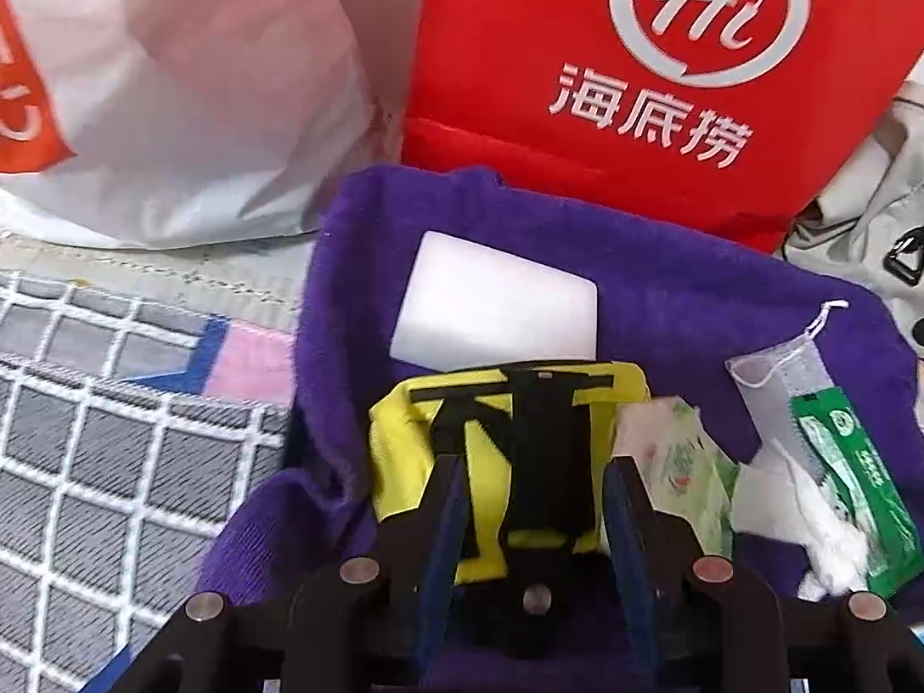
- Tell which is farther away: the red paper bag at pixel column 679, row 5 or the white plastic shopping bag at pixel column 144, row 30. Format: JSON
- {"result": "red paper bag"}
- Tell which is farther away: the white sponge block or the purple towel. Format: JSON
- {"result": "purple towel"}
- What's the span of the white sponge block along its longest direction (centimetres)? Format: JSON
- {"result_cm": 8.0}
